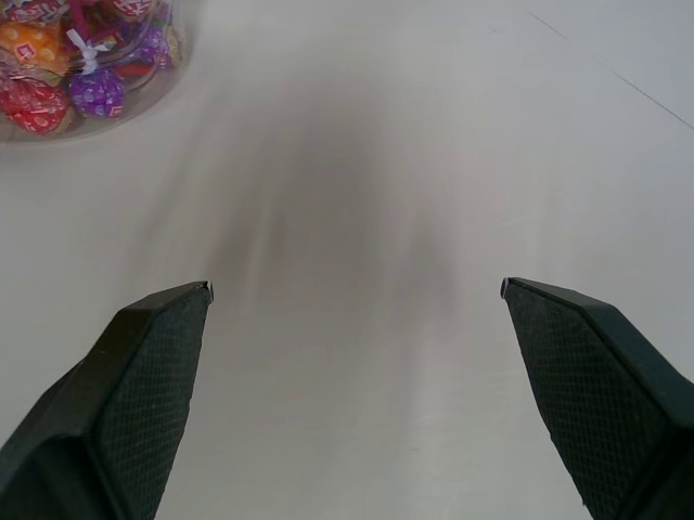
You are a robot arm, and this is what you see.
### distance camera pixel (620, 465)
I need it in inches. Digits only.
2.5

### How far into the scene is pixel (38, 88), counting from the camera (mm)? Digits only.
188

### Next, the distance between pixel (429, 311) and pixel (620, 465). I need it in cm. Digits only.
10.0

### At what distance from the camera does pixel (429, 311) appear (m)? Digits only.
0.162

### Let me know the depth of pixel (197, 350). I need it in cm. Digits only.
9.5

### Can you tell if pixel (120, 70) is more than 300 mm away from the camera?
No

